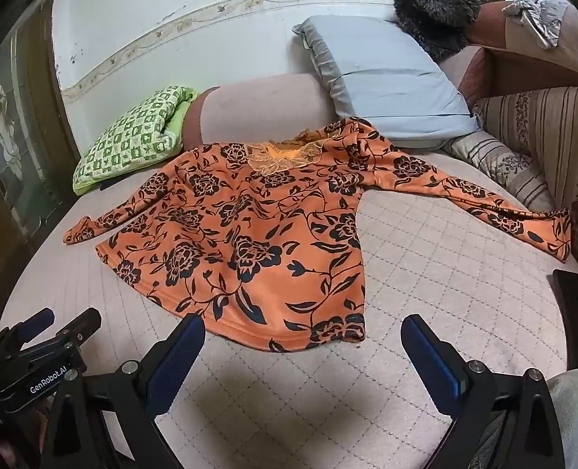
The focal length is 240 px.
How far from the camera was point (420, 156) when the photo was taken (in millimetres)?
538

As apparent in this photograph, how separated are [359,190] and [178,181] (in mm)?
405

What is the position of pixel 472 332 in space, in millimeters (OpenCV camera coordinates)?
(205, 108, 201)

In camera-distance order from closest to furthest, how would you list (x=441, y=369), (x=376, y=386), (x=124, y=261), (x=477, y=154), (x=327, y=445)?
(x=441, y=369)
(x=327, y=445)
(x=376, y=386)
(x=124, y=261)
(x=477, y=154)

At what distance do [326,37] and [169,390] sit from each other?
2.664 feet

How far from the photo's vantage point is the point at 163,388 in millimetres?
66

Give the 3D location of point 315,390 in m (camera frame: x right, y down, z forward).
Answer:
(0.022, 0.136, 0.182)

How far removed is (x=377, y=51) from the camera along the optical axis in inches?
19.97

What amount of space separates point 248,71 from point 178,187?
63.6 centimetres

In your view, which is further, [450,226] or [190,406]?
[450,226]

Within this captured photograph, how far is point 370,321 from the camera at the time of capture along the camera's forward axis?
236 mm

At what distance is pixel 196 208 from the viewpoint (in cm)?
44.7

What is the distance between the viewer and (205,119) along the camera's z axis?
26.80 inches

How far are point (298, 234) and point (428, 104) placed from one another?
508 millimetres

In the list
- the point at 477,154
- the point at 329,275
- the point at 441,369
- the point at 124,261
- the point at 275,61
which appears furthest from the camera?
the point at 275,61

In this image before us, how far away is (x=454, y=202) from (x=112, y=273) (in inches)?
24.90

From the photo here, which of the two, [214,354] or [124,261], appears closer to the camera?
[214,354]

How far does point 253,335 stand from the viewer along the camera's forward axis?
22.6cm

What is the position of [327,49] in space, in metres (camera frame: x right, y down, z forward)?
(0.104, -0.530, 0.546)

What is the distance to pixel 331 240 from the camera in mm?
315

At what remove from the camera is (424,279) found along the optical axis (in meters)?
0.271

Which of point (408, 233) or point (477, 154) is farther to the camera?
point (477, 154)

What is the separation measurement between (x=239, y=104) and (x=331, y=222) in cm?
54.8
